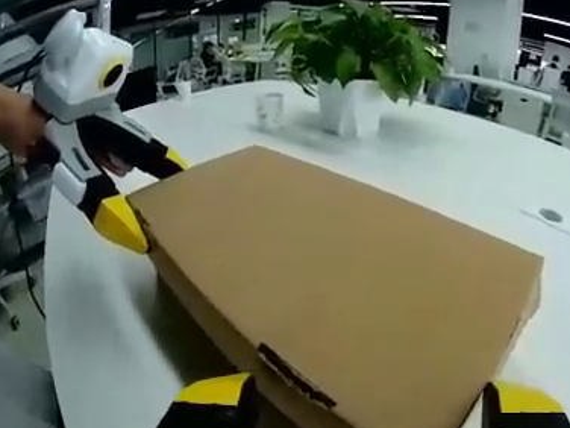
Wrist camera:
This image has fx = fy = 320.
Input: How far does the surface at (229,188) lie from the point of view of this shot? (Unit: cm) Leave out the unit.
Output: 25.5
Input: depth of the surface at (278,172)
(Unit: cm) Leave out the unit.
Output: 26.9
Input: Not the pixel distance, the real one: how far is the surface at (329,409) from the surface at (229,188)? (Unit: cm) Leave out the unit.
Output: 19.0
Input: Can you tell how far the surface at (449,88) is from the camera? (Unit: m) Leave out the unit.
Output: 3.603
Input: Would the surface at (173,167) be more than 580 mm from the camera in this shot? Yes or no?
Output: No
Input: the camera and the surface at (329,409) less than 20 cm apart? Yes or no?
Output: Yes
